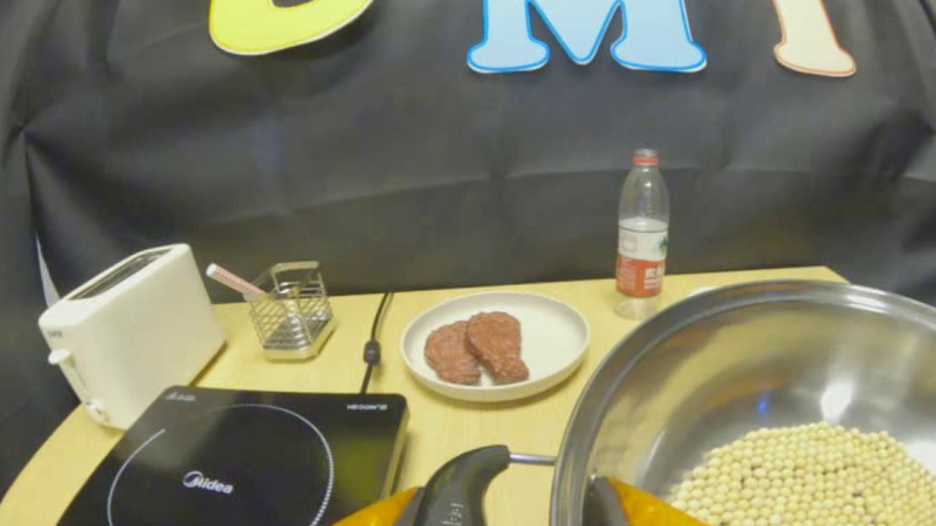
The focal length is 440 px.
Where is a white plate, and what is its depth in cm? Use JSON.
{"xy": [554, 328], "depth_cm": 51.0}
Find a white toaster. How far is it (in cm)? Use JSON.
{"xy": [134, 334], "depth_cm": 36.1}
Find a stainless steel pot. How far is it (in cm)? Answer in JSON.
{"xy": [768, 351], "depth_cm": 20.5}
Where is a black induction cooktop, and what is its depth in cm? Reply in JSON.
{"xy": [237, 467], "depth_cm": 26.0}
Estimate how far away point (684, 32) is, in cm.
48.0
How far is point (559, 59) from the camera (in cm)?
51.8
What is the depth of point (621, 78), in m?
0.520
